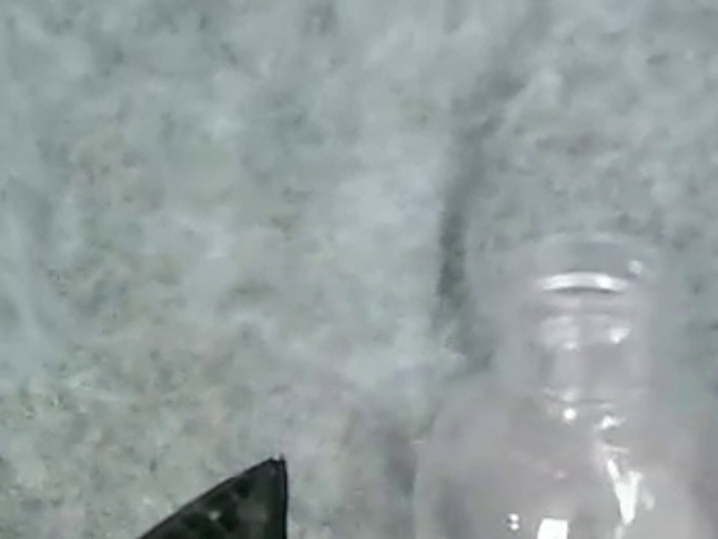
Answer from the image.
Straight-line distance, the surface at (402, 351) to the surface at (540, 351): 2.0 centimetres.
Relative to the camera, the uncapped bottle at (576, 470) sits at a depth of 13.6 centimetres.
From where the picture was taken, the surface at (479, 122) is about 12.2 centimetres away.
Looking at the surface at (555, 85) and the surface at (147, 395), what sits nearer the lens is the surface at (555, 85).
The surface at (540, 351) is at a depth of 13.2 centimetres.
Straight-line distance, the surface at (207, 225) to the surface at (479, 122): 3.9 centimetres.
